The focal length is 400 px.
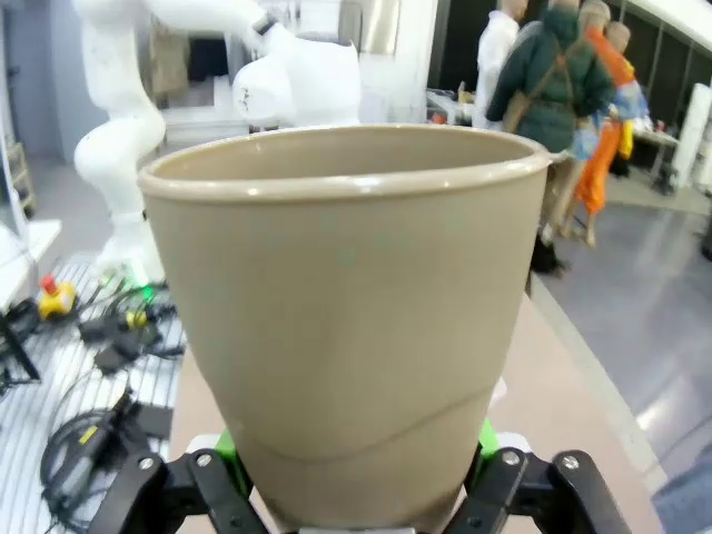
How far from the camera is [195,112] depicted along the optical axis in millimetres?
3506

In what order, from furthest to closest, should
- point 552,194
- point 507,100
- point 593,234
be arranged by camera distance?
1. point 593,234
2. point 552,194
3. point 507,100

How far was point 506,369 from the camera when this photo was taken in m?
0.561

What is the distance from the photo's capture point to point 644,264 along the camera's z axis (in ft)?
8.195

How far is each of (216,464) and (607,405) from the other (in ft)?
6.206

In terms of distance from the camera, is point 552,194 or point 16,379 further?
point 552,194

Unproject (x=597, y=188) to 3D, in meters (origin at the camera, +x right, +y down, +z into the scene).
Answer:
(1.618, -0.618, 2.351)

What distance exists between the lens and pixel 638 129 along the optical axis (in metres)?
3.633

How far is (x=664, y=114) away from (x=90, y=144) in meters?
5.923

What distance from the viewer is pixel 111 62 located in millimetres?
553

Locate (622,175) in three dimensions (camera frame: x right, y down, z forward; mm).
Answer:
(3218, -1278, 4074)

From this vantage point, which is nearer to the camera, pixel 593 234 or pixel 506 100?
pixel 506 100

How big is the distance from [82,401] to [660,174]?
219.97 inches

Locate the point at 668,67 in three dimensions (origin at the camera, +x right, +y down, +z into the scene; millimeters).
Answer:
(3938, -2706, 3494)

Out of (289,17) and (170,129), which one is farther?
(170,129)

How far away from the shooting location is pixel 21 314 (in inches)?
26.60

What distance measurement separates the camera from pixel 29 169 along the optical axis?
3147mm

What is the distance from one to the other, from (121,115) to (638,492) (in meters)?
1.055

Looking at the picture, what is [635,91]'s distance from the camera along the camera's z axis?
1.537 m

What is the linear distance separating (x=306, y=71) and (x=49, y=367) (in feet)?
2.398

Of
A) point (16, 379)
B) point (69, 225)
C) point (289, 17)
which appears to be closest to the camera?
point (16, 379)

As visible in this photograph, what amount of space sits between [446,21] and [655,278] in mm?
2940

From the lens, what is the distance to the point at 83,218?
2416 mm
